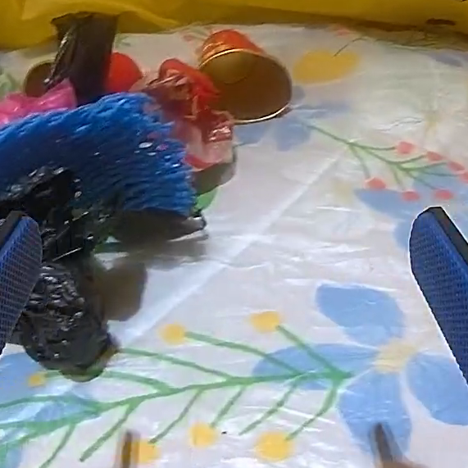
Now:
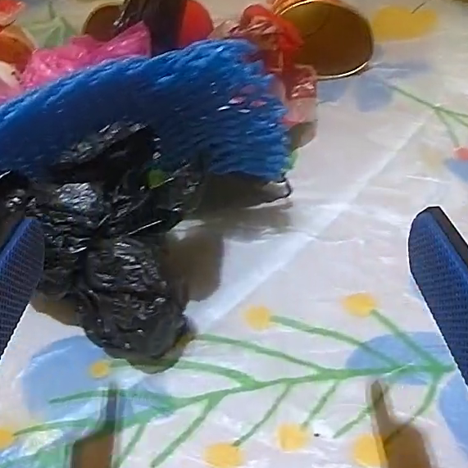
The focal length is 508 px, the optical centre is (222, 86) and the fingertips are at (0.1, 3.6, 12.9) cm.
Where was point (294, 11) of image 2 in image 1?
[216, 61]
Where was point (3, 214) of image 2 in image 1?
out of view
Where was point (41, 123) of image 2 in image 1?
out of view
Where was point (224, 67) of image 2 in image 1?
[126, 117]
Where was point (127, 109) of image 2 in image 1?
[51, 156]
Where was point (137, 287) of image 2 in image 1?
[59, 303]
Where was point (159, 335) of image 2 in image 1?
[82, 346]
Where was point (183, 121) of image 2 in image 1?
[101, 165]
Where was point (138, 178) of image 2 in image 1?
[62, 214]
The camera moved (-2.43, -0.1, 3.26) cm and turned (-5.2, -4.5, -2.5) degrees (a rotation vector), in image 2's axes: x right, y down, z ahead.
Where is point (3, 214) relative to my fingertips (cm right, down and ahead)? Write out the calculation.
In image 1: out of view, so can't triangulate
Estimated depth ≈ 19.0 cm
Right of the camera ≈ -9.0 cm
Down from the camera ≈ 5.2 cm
Offset = (right, down, depth) − fingertips = (-9.0, 5.2, 19.0) − (0.1, 3.6, 12.9) = (-9.1, 1.6, 6.1) cm
Would closing now pinch that exact spot? no
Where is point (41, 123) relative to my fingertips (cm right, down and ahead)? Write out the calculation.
In image 1: out of view, so can't triangulate
Estimated depth ≈ 19.1 cm
Right of the camera ≈ -7.1 cm
Down from the camera ≈ 1.4 cm
Offset = (right, down, depth) − fingertips = (-7.1, 1.4, 19.1) − (0.1, 3.6, 12.9) = (-7.2, -2.2, 6.2) cm
Would closing now pinch that exact spot? no
